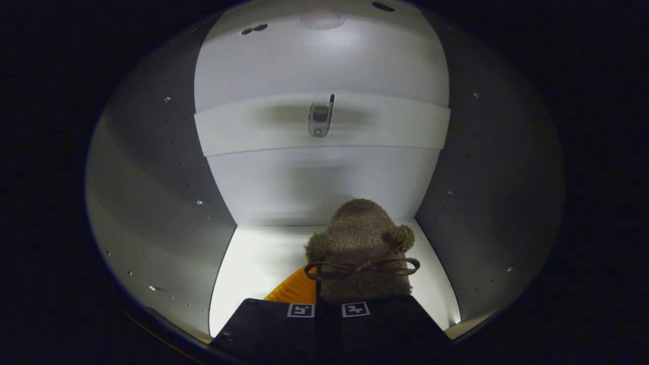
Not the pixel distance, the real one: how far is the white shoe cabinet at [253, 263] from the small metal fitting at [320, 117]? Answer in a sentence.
Measured in 3D, the distance from the white shoe cabinet at [253, 263] to the small metal fitting at [320, 117] is 24.9 cm.
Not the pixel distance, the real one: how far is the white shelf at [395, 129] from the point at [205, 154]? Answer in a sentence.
Measured in 3D, the distance from the white shelf at [395, 129] to the point at [205, 154] is 26.1 cm.
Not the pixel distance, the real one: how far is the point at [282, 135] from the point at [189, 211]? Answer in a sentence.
Measured in 3D, the distance from the point at [282, 135] to the point at [189, 211] is 16.3 cm.
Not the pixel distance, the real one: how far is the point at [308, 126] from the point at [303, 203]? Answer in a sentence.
Measured in 3D, the distance from the point at [308, 126] to the point at [303, 203] is 13.2 cm.
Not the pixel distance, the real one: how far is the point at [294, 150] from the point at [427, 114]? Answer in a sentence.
Measured in 3D, the distance from the point at [294, 150] to the point at [427, 114] is 18.0 cm.
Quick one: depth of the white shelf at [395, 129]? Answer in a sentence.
From where the picture was taken, the white shelf at [395, 129] is about 18.2 cm away.
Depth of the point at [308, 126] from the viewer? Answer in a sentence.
In this image, the depth of the point at [308, 126] is roughly 17.8 cm.
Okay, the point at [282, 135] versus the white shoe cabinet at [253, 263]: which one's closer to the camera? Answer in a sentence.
Of the point at [282, 135] and the white shoe cabinet at [253, 263], the one in front from the camera's view is the point at [282, 135].
